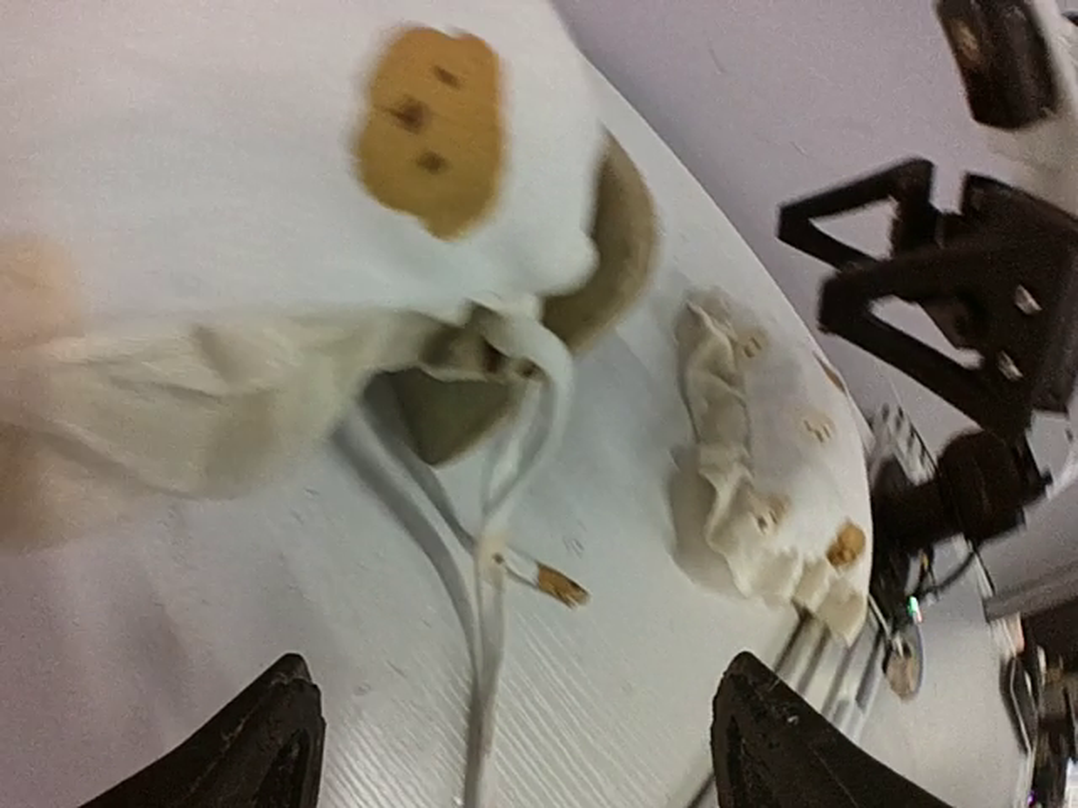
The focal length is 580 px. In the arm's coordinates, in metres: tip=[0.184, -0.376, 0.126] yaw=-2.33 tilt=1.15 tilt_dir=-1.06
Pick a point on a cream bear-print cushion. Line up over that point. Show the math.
Cream bear-print cushion: pixel (768, 492)
Where the gripper would land: (332, 709)
Gap right in the picture ~ 0.213 m
Gap up in the picture ~ 0.120 m
Picture right, in the arm's axes = (cos(yaw), sin(yaw)) = (cos(-2.33), sin(-2.33)) = (-0.688, -0.725)
Picture up, in the arm's axes = (-sin(yaw), cos(yaw)) = (0.725, -0.688)
Move = gap right * picture right + gap up * picture up = 0.213 * (-0.688, -0.725) + 0.120 * (0.725, -0.688) = (-0.060, -0.237) m
Goal = tip + move = (0.184, -0.376) + (-0.060, -0.237) = (0.124, -0.613) m
Length of the move = sqrt((-0.060)**2 + (-0.237)**2) = 0.244 m
Lined up already (within 0.02 m)? 0.244 >= 0.02, so no
